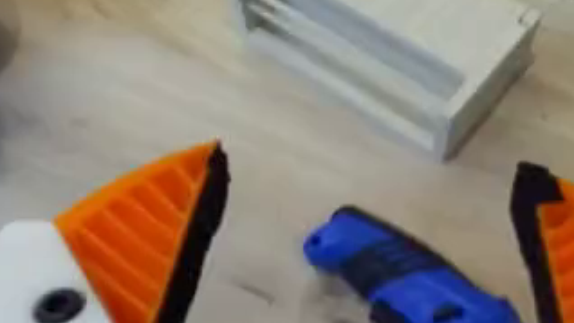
### Distance, the screwdriver at pixel x=446, y=314 to pixel x=210, y=51?
1: 26 cm
2: 15 cm
1

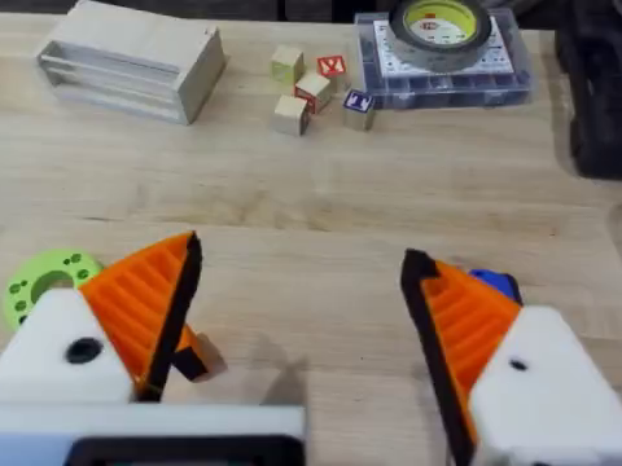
### Distance, pixel x=543, y=264 to pixel x=78, y=179?
1: 182 cm
2: 75 cm
3: 48 cm
4: 117 cm
3

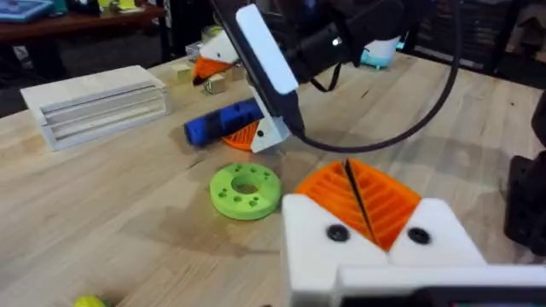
### Distance, the screwdriver at pixel x=223, y=121 to pixel x=197, y=44?
1: 34 cm
2: 73 cm
1

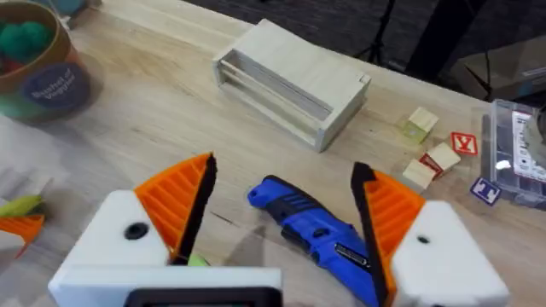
### Distance, the pale wooden box at pixel x=293, y=81 to pixel x=485, y=250?
1: 30 cm
2: 65 cm
1

